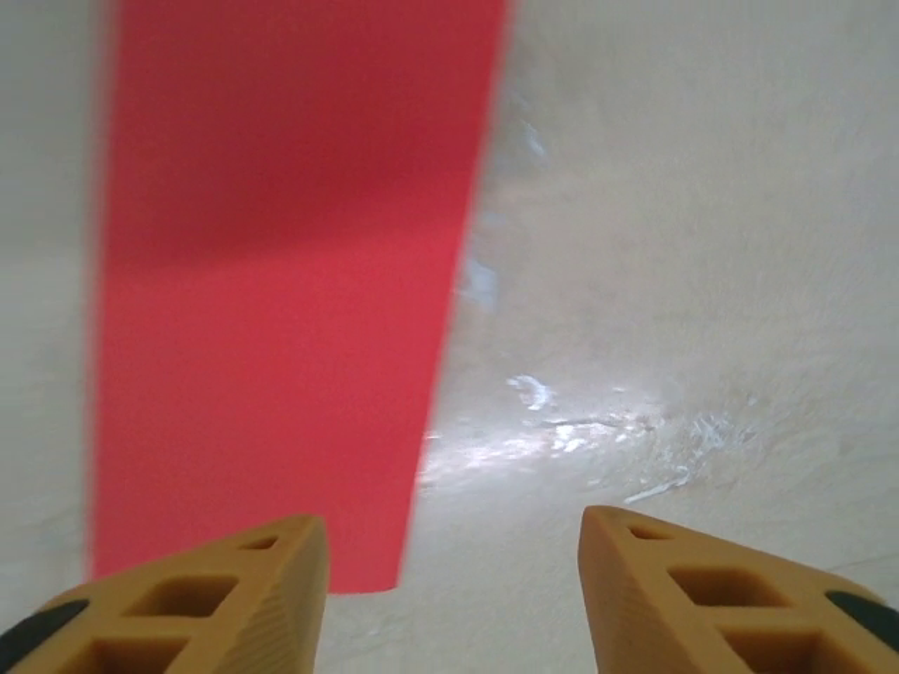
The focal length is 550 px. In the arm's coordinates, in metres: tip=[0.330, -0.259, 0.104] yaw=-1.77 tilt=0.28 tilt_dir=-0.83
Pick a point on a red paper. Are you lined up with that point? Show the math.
Red paper: pixel (295, 143)
Where the gripper would land: (403, 381)
Gap right in the image ≈ -0.029 m
Gap up in the image ≈ 0.072 m
Image right, in the arm's axes = (cos(yaw), sin(yaw)) = (cos(-1.77), sin(-1.77)) = (-0.198, -0.980)
Image up, in the arm's axes = (-sin(yaw), cos(yaw)) = (0.980, -0.198)
Move = gap right · image right + gap up · image up = -0.029 · (-0.198, -0.980) + 0.072 · (0.980, -0.198) = (0.076, 0.014) m
Goal = tip + move = (0.330, -0.259) + (0.076, 0.014) = (0.406, -0.245) m
Distance to move = √(0.076² + 0.014²) = 0.077 m
Lined up (within 0.02 m)? 0.077 ≥ 0.02, so no
